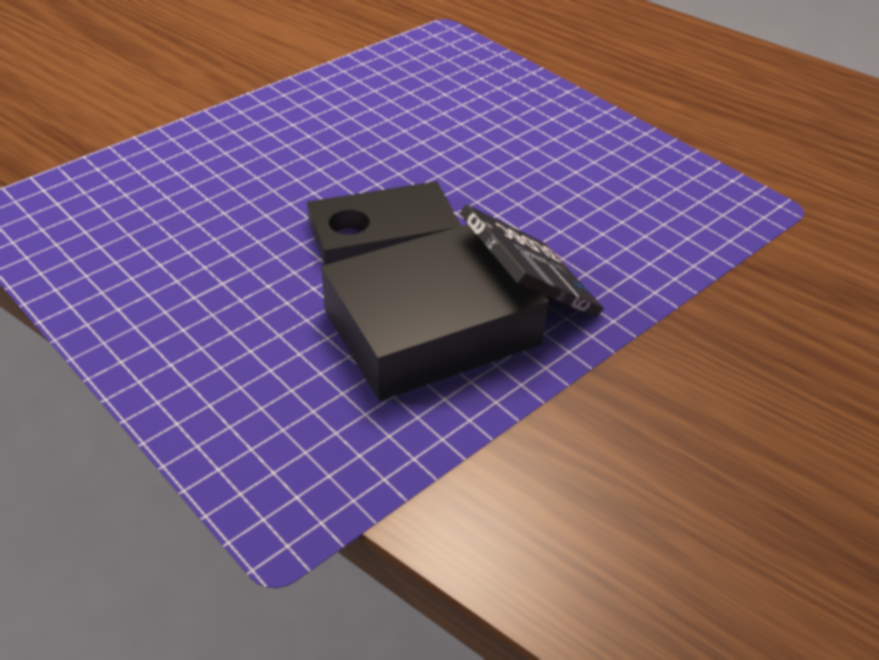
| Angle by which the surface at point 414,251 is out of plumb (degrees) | 90 |
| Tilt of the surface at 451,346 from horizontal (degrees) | 90 |
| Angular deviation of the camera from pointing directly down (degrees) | 46 |
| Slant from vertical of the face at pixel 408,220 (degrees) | 90 |
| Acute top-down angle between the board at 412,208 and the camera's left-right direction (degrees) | 18 |
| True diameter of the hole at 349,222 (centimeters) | 2.5 |
